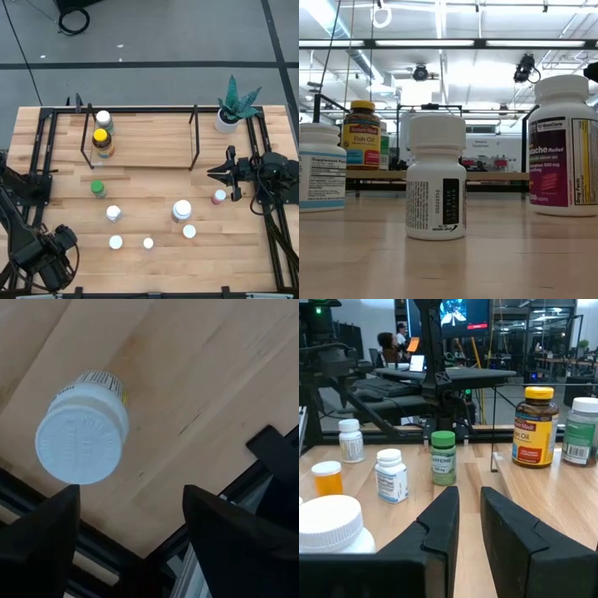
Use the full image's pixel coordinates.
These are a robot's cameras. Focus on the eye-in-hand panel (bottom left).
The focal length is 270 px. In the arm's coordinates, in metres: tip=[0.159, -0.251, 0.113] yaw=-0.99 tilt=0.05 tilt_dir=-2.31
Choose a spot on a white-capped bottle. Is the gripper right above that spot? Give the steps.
White-capped bottle: pixel (84, 437)
Where the gripper would land: (121, 414)
Gap right in the image ≈ -0.024 m
Gap up in the image ≈ 0.013 m (measured parallel to the ground, though from here the point appears below the landing spot)
Image right, in the arm's axes = (cos(yaw), sin(yaw)) = (cos(-0.99), sin(-0.99)) = (0.549, -0.836)
Image up, in the arm's axes = (-sin(yaw), cos(yaw)) = (0.836, 0.549)
Move = gap right · image right + gap up · image up = -0.024 · (0.549, -0.836) + 0.013 · (0.836, 0.549) = (-0.002, 0.027) m
Goal = tip + move = (0.159, -0.251) + (-0.002, 0.027) = (0.157, -0.224) m
Distance to move = √((-0.002)² + 0.027²) = 0.027 m
Lined up (within 0.02 m)? 0.027 ≥ 0.02, so no
